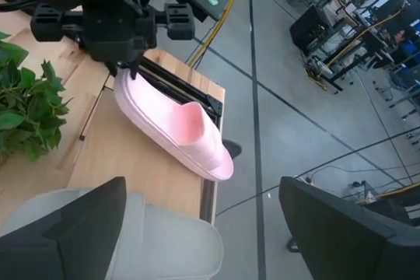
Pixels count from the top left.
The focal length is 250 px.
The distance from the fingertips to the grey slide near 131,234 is 17.9 cm.
